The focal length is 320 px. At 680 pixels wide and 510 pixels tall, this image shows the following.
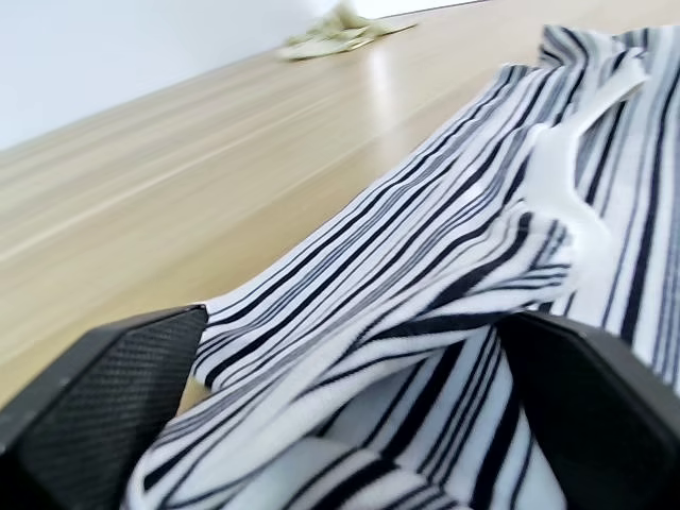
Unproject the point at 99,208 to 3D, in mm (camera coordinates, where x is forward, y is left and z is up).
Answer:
(244, 185, 51)

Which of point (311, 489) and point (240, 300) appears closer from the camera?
point (311, 489)

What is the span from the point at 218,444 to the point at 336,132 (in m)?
0.24

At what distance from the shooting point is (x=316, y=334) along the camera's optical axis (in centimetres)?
11.5

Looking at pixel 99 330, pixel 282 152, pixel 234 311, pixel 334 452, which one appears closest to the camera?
pixel 99 330

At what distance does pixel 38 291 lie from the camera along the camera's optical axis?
17.5 cm

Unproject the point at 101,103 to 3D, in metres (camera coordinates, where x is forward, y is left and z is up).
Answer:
(0.500, 0.379, 0.269)

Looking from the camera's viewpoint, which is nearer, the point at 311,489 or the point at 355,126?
the point at 311,489

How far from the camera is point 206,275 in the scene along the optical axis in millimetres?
153

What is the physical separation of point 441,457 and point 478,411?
0.046 ft

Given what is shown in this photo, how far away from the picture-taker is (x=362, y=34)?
1.648ft

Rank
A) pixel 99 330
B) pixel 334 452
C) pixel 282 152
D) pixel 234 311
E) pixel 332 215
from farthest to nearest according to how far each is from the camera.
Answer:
1. pixel 282 152
2. pixel 332 215
3. pixel 234 311
4. pixel 334 452
5. pixel 99 330

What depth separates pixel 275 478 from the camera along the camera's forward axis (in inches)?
3.04

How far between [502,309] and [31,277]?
24.8cm

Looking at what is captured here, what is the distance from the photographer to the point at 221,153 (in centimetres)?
27.8

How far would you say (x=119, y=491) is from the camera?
6.7cm

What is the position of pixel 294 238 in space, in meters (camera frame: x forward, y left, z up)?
(0.162, 0.025, 0.019)

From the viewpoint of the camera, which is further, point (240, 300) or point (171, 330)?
point (240, 300)

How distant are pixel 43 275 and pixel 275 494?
0.20 m

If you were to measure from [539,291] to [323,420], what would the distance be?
68mm

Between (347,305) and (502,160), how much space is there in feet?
0.37

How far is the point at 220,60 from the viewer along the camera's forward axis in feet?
1.89

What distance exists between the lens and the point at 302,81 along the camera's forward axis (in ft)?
1.33
